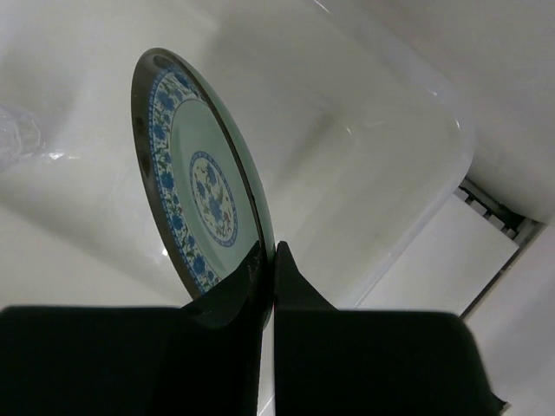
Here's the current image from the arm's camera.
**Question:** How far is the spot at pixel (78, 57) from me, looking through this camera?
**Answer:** ~281 mm

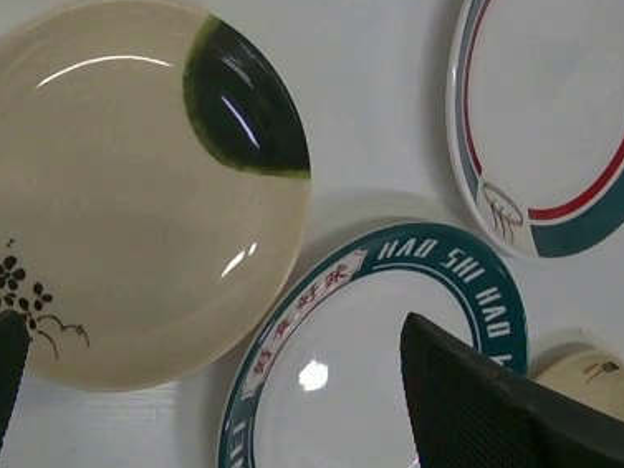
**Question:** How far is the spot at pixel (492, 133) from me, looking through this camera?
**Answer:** ~356 mm

